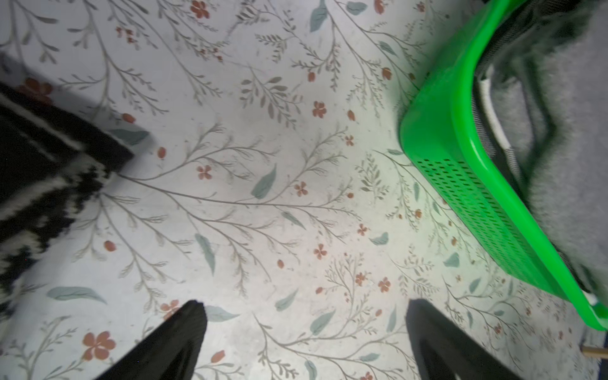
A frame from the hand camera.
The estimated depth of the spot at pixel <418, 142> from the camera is 8.9 in.
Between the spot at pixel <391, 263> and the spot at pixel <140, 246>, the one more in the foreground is the spot at pixel <140, 246>.
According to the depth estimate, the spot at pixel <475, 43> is 6.4 in from the camera.
